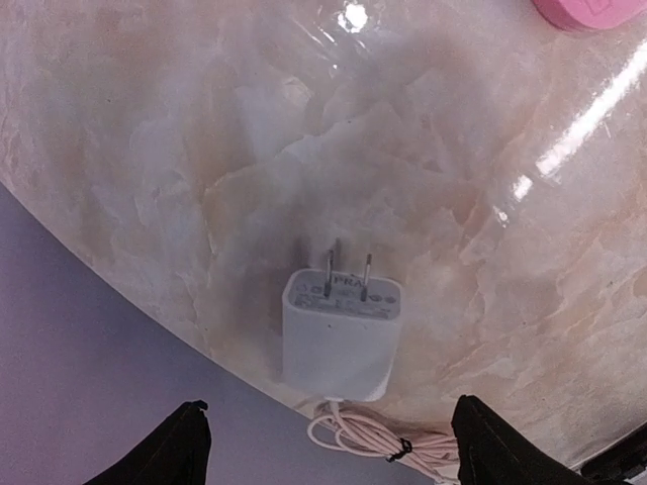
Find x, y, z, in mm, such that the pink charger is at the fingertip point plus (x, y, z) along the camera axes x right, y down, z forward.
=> (65, -112, -28)
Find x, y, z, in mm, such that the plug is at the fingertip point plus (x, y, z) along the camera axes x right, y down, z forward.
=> (4, -27, 19)
